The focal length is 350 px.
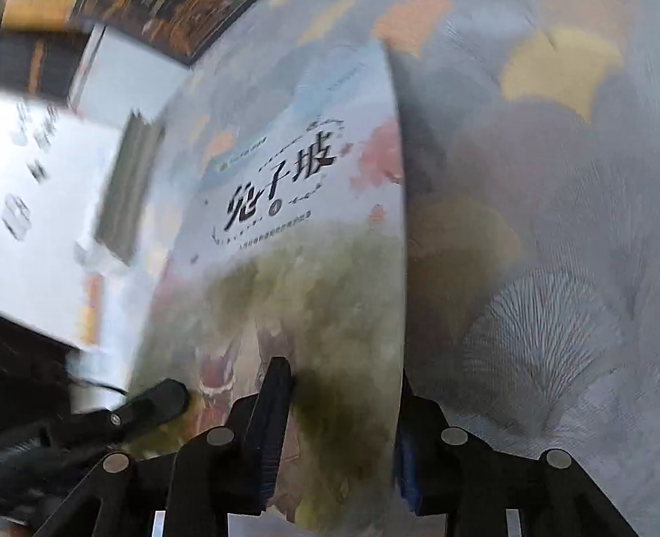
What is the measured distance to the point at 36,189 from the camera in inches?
49.72

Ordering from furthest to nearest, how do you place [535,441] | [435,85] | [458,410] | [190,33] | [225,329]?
1. [190,33]
2. [225,329]
3. [435,85]
4. [458,410]
5. [535,441]

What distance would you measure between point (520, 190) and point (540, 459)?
0.270 feet

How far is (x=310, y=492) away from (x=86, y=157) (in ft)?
6.608

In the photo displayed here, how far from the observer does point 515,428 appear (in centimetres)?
8.8

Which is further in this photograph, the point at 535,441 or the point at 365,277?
the point at 365,277

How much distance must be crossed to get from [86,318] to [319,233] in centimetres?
71.1

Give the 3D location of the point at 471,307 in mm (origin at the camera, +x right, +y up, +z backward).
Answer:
(46, -13, -108)

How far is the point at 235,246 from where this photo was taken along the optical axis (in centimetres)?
17.7

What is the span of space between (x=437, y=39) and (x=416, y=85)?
0.098 ft

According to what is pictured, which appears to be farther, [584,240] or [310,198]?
[310,198]

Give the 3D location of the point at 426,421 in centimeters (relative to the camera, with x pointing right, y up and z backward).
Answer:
(2.5, -4.0, -8.3)

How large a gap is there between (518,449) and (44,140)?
6.896 ft

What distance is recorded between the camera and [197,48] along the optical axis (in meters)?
0.424

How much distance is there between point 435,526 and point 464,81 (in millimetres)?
171

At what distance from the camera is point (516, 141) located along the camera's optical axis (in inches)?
4.15

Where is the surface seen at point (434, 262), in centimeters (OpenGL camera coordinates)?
(3.7, 0.2, -12.1)

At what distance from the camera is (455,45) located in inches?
5.12

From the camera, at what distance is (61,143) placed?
4.511ft

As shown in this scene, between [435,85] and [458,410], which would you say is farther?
[435,85]

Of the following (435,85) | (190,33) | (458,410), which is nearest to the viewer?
(458,410)

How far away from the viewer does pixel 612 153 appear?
81 mm

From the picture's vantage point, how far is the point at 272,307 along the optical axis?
141mm
